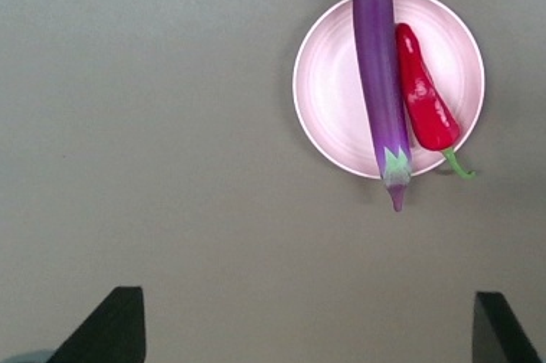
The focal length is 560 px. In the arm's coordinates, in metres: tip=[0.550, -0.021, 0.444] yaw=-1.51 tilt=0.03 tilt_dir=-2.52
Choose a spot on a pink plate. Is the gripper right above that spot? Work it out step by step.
Pink plate: at (326, 78)
Where the gripper would land: (329, 126)
Error right in the image ≈ -0.003 m
Error up in the image ≈ 0.051 m
Image right, in the arm's axes = (cos(yaw), sin(yaw)) = (cos(-1.51), sin(-1.51)) = (0.061, -0.998)
Image up, in the arm's axes = (-sin(yaw), cos(yaw)) = (0.998, 0.061)
Move = error right × image right + error up × image up = -0.003 × (0.061, -0.998) + 0.051 × (0.998, 0.061) = (0.051, 0.006) m
Target = tip + move = (0.550, -0.021) + (0.051, 0.006) = (0.601, -0.015) m
Distance to move = √(0.051² + 0.006²) = 0.051 m
Lined up (within 0.02 m)? 0.051 ≥ 0.02, so no
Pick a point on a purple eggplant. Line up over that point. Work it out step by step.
Purple eggplant: at (373, 5)
Where the gripper would land: (329, 126)
Error right in the image ≈ 0.045 m
Error up in the image ≈ 0.123 m
Image right, in the arm's axes = (cos(yaw), sin(yaw)) = (cos(-1.51), sin(-1.51)) = (0.061, -0.998)
Image up, in the arm's axes = (-sin(yaw), cos(yaw)) = (0.998, 0.061)
Move = error right × image right + error up × image up = 0.045 × (0.061, -0.998) + 0.123 × (0.998, 0.061) = (0.125, -0.037) m
Target = tip + move = (0.550, -0.021) + (0.125, -0.037) = (0.675, -0.058) m
Distance to move = √(0.125² + (-0.037)²) = 0.130 m
Already lined up (within 0.02 m)? 0.130 ≥ 0.02, so no
